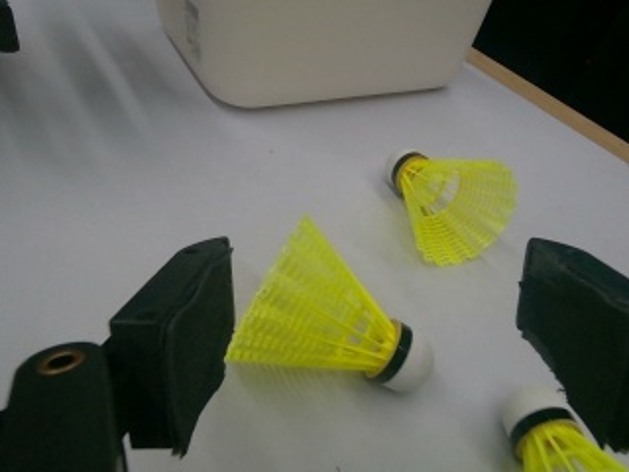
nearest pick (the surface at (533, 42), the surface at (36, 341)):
The surface at (36, 341)
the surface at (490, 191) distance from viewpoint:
0.238m
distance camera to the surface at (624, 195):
0.328m
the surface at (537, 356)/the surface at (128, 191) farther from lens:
The surface at (128, 191)
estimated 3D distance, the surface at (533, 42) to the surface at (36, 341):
1.532m
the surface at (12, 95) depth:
0.284m
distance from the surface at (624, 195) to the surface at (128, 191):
0.362m
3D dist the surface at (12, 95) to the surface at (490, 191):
0.304m
